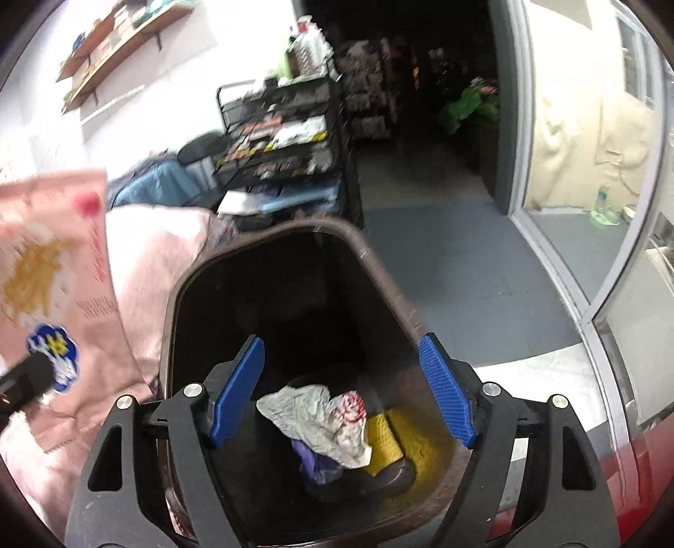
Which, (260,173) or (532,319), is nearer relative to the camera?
(260,173)

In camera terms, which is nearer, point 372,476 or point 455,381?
point 455,381

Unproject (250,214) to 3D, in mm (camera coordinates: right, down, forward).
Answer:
(-257, -161, 687)

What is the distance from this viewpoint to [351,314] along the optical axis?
347 mm

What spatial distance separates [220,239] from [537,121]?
1.46 metres

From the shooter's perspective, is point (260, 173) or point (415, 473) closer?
point (415, 473)

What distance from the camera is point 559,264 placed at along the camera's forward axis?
2.896 feet

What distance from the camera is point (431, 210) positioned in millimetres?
1491

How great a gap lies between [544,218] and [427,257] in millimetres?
793

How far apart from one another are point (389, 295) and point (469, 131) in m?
2.11

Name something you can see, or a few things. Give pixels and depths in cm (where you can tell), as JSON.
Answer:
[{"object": "crumpled white wrapper", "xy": [319, 421]}, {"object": "yellow net", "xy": [384, 444]}, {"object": "trash bin", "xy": [379, 269], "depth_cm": 21.9}]

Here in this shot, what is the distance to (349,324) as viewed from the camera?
0.37 m

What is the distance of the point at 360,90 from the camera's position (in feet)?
8.17

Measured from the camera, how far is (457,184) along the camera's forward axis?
1723 mm

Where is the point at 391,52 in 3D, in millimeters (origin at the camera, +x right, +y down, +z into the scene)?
(581, -2598, 2197)

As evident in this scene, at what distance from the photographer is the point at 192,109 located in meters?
1.00

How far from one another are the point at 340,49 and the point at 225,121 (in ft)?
8.52

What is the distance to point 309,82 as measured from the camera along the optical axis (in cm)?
57.4
